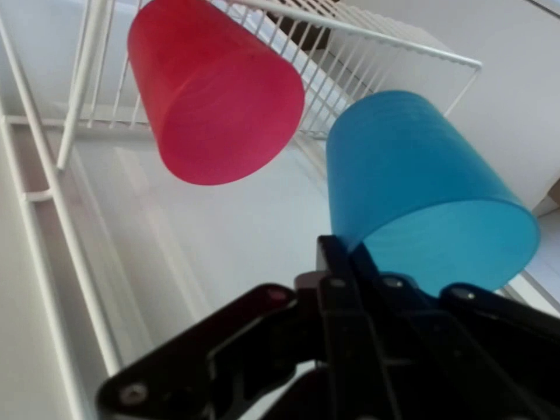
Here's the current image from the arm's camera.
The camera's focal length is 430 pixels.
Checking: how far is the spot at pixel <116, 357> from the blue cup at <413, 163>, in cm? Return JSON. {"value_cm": 16.6}
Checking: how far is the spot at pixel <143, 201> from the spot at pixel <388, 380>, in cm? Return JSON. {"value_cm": 24.8}
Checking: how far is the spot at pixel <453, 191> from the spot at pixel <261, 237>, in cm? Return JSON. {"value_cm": 18.2}
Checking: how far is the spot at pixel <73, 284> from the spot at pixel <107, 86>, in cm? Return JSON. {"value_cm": 21.5}
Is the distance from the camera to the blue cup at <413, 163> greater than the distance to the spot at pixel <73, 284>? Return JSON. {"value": false}
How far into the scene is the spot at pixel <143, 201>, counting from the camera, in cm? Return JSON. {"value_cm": 29.6}
